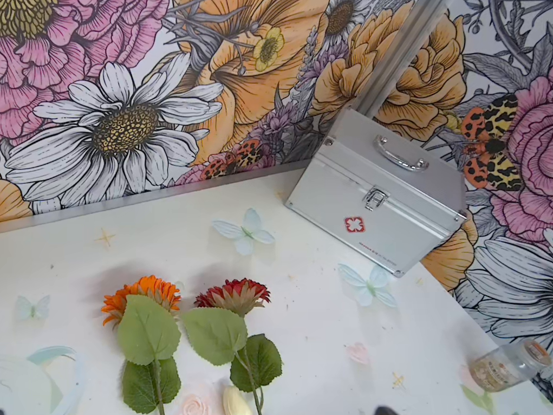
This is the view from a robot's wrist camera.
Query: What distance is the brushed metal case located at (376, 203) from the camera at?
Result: Around 70.2 centimeters.
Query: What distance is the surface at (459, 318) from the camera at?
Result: Around 75.8 centimeters.
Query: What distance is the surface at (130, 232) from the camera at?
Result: Around 55.3 centimeters.
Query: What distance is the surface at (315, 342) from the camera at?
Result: Around 57.5 centimeters.
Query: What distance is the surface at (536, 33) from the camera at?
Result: Around 69.6 centimeters.
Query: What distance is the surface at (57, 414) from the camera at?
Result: Around 34.8 centimeters.
